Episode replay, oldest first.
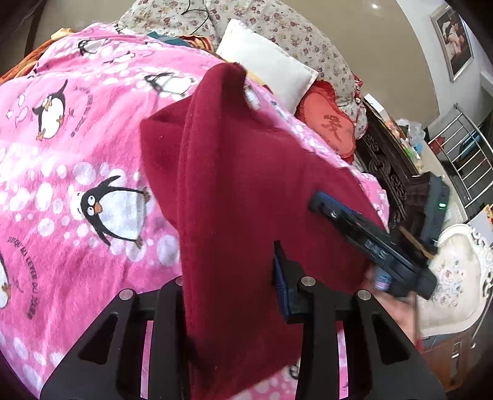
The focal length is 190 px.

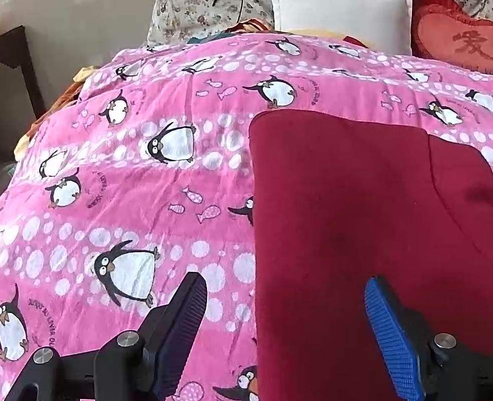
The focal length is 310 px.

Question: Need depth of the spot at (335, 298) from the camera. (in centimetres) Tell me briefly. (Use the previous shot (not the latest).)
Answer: Around 6.7 centimeters.

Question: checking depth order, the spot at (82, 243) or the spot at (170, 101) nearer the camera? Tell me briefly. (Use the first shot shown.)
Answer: The spot at (82, 243) is in front.

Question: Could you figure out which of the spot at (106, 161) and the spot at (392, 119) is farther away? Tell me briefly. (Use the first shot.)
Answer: The spot at (392, 119) is deeper.

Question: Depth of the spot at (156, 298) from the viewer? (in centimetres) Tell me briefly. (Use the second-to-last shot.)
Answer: Somewhere near 6.7 centimeters.

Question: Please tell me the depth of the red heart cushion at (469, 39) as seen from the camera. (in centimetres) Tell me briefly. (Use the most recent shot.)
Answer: 61.6 centimeters from the camera.

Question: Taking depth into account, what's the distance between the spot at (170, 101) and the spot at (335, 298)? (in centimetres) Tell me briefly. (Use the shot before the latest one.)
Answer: I get 17.4 centimeters.

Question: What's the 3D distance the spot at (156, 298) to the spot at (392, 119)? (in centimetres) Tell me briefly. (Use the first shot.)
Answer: 164.5 centimeters

